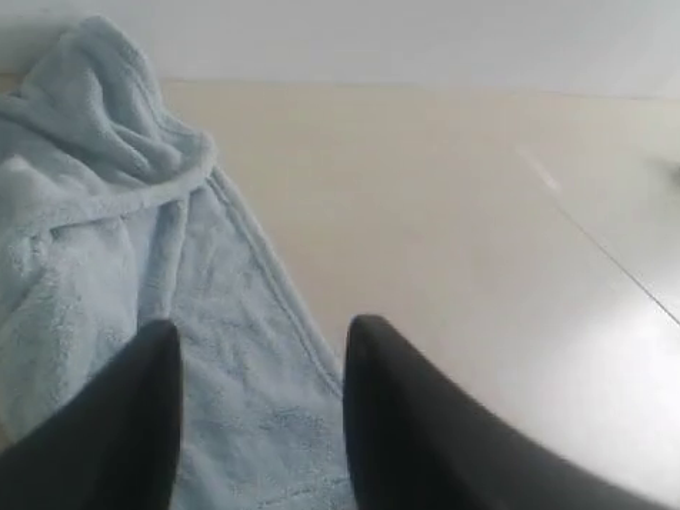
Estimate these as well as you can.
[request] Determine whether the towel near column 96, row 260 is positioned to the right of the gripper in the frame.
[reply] No
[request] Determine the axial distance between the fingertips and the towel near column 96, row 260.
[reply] 0.314m
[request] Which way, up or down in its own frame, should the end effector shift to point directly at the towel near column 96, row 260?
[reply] Down
